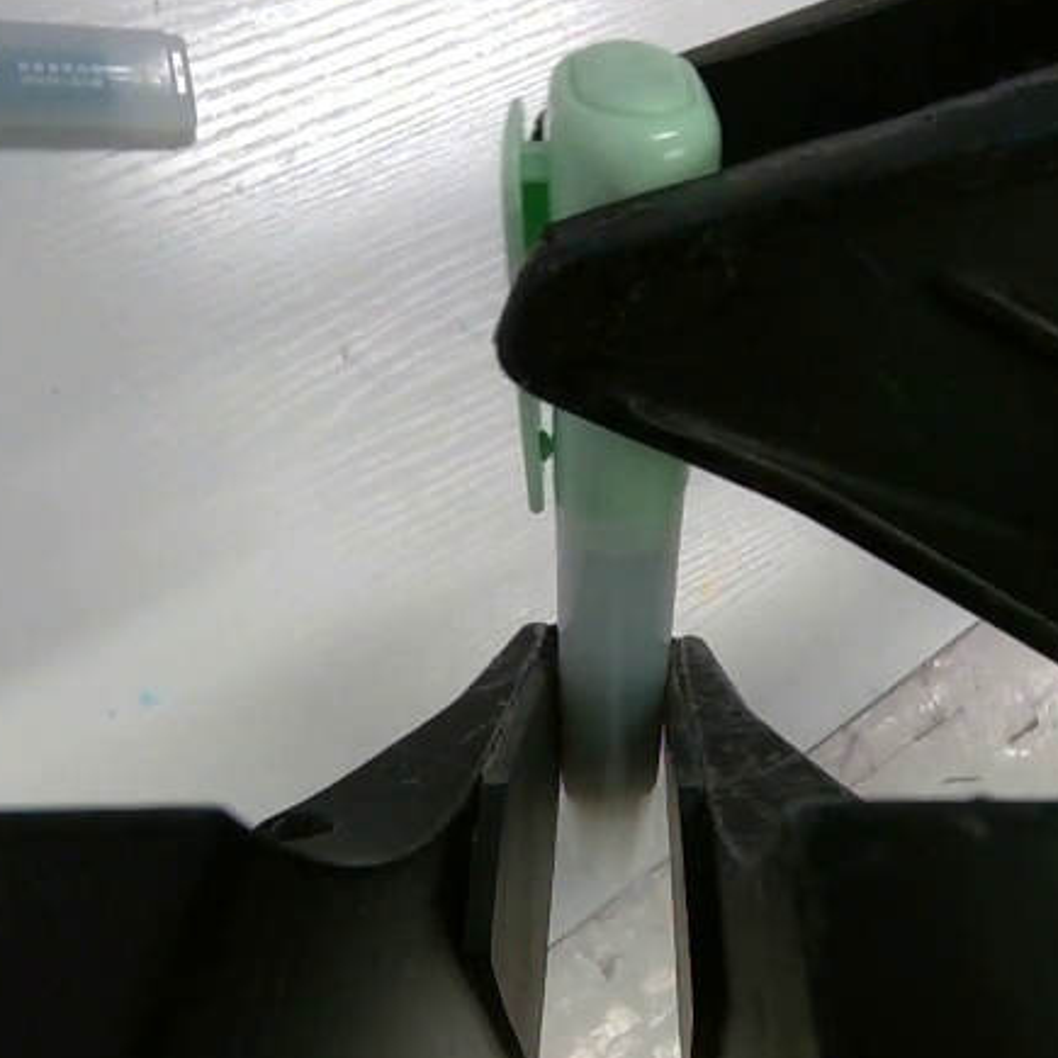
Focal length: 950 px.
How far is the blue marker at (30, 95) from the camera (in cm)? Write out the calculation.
Actual size ≈ 2.6 cm
Edge pixels: (30, 144), (32, 25)
Apparent size = sqrt((32 - 30)^2 + (144 - 25)^2) = 119 px
Distance from the camera = focal length * actual size / apparent size = 950 * 2.6 / 119 = 20.8 cm
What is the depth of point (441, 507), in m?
0.278
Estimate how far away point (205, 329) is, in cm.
24.7
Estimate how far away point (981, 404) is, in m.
0.075
